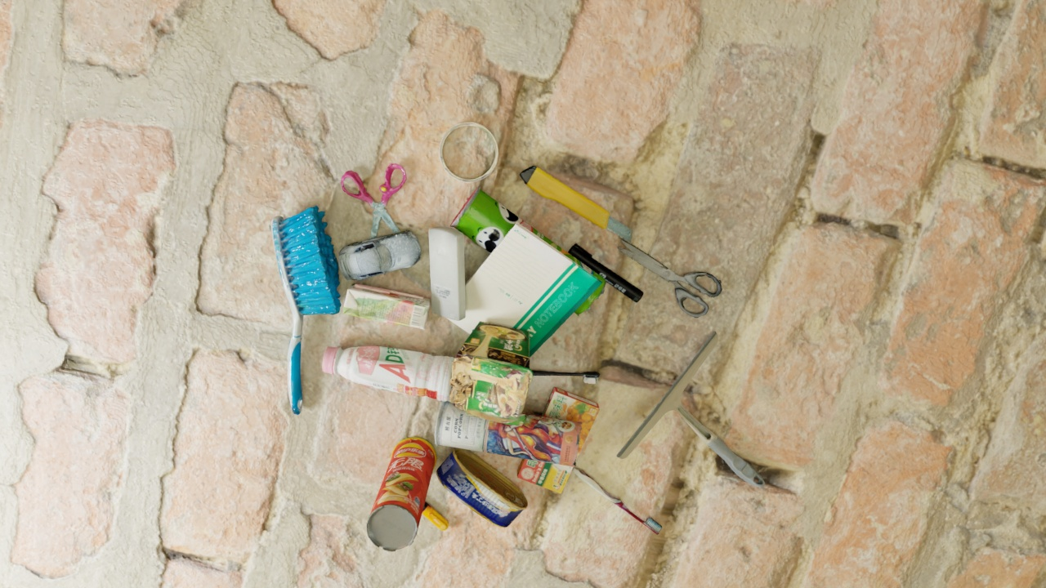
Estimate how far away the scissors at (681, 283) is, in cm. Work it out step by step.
Opposite edges: (620, 248), (722, 288)
True size across the view ≈ 16.7 cm
Apparent size = √((722 - 620)² + (288 - 248)²) = 110 px
Focal length ≈ 750 px
Depth = focal length × true size / apparent size = 750 × 16.7 / 110 = 113.9 cm
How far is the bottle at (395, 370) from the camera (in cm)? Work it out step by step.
Opposite edges: (322, 359), (450, 379)
True size across the view ≈ 19.5 cm
Apparent size = √((450 - 322)² + (379 - 359)²) = 130 px
Depth = focal length × true size / apparent size = 750 × 19.5 / 130 = 112.5 cm
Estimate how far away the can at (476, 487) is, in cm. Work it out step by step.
Opposite edges: (446, 457), (518, 514)
True size across the view ≈ 14.4 cm
Apparent size = √((518 - 446)² + (514 - 457)²) = 92 px
Depth = focal length × true size / apparent size = 750 × 14.4 / 92 = 117.4 cm
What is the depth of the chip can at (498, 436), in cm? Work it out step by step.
Opposite edges: (435, 423), (578, 446)
True size across the view ≈ 21.9 cm
Apparent size = √((578 - 435)² + (446 - 423)²) = 145 px
Depth = focal length × true size / apparent size = 750 × 21.9 / 145 = 113.3 cm
